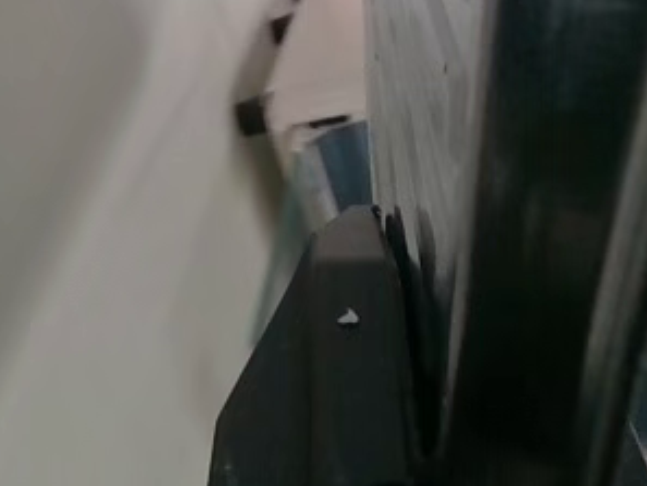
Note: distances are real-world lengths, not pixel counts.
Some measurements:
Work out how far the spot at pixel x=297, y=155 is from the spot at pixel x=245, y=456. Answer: 13.1 in
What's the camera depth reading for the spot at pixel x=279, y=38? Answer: 19.4 in
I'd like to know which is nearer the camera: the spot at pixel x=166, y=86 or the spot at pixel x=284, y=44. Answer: the spot at pixel x=166, y=86
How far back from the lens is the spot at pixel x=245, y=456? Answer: 2.6 in
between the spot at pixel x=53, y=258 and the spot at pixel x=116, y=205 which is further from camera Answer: the spot at pixel x=116, y=205
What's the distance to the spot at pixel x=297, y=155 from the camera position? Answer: 15.6 in
